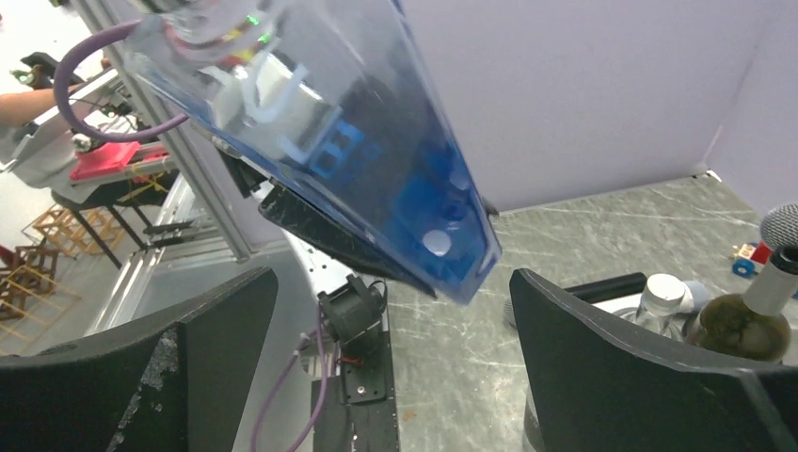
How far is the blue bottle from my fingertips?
I'd put it at 2.9 in.
